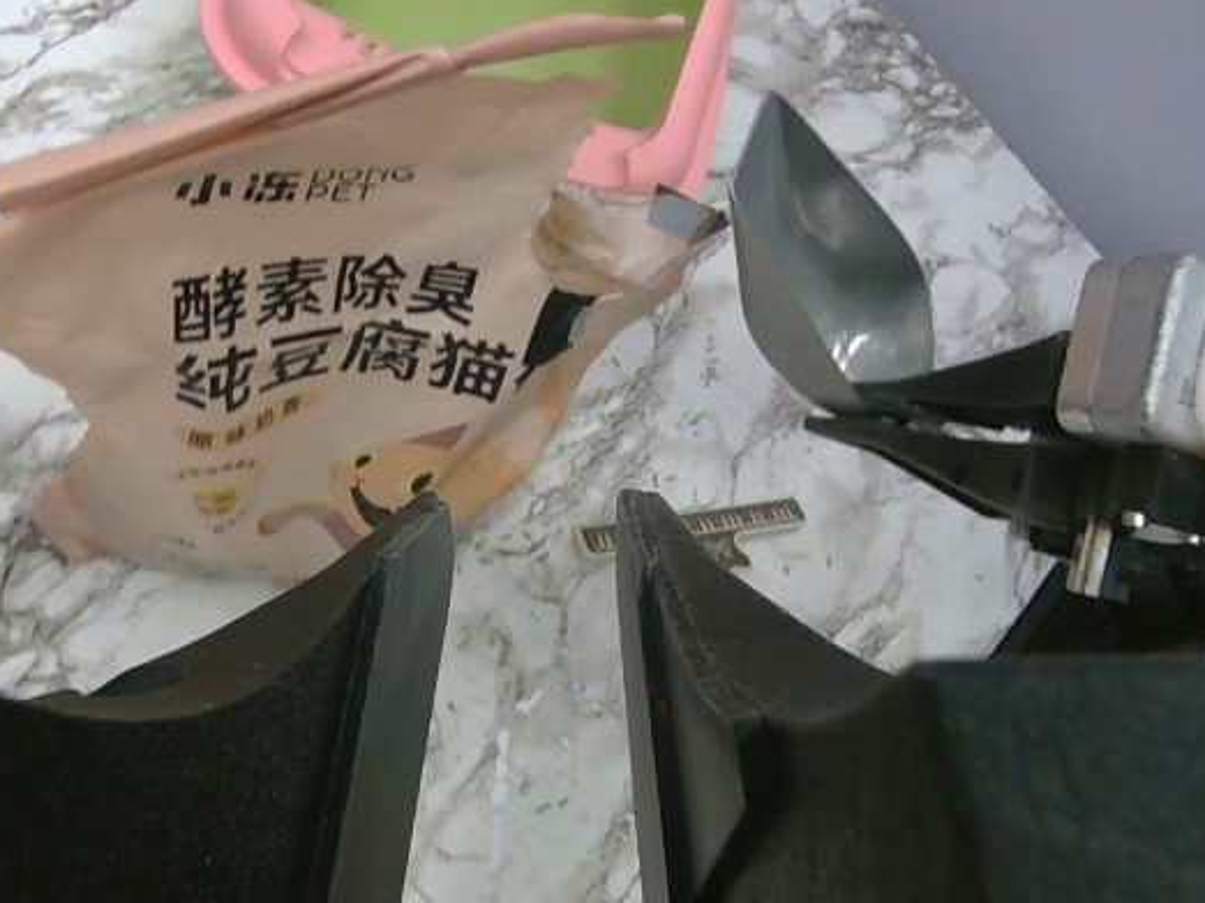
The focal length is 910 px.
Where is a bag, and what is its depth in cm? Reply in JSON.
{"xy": [324, 299], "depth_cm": 29.1}
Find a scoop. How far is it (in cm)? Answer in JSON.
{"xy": [836, 303], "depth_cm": 33.1}
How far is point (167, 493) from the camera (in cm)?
32.1
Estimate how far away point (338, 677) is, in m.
0.078
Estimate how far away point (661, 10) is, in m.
0.644
